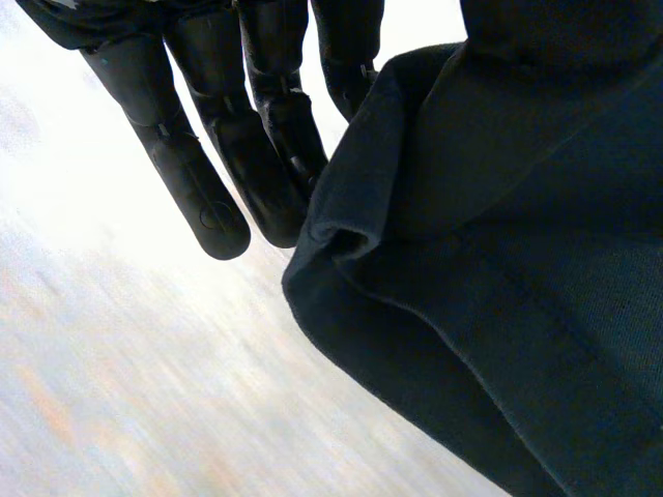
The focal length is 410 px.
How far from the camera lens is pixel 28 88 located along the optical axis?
0.688 meters

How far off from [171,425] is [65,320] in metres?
0.199

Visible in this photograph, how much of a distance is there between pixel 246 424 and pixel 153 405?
113mm

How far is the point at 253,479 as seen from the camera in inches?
18.15

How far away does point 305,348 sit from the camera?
1.759ft

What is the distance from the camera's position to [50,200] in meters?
0.599

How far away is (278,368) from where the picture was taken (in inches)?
20.50

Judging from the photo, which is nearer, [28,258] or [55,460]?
[55,460]

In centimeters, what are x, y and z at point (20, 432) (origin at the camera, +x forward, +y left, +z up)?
(46.1, 35.7, -20.6)

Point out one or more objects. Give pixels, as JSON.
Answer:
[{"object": "garment", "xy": [497, 260]}]

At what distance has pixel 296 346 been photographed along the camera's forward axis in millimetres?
537

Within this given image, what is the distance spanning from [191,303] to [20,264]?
24.1 centimetres

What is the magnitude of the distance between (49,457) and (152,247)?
27.6 centimetres

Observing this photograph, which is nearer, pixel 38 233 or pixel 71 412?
pixel 71 412

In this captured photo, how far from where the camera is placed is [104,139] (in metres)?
0.655

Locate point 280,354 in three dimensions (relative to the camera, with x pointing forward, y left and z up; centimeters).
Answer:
(52.9, 6.8, -13.4)

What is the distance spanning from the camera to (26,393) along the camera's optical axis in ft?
1.573
